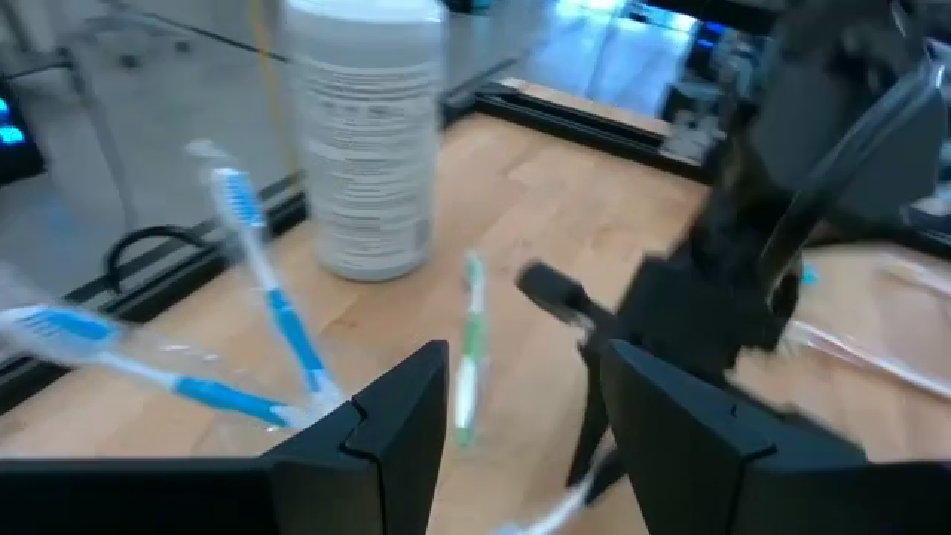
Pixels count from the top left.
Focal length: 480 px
Along the gripper's pointing direction, the toothbrush located at (64, 335) lies ahead of the fingertips by 51 millimeters.
The off-center distance of the toothbrush located at (64, 335) from the gripper centerline is 154 millimeters to the left.
